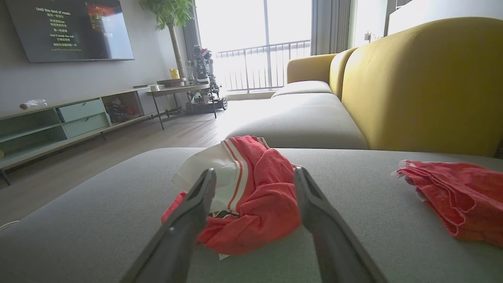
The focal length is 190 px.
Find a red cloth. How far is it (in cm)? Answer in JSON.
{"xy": [233, 235], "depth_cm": 22.6}
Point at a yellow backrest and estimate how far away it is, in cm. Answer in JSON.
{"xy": [423, 85], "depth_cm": 51.5}
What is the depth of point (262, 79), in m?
4.05
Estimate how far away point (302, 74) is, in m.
2.76
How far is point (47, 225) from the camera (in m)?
0.36
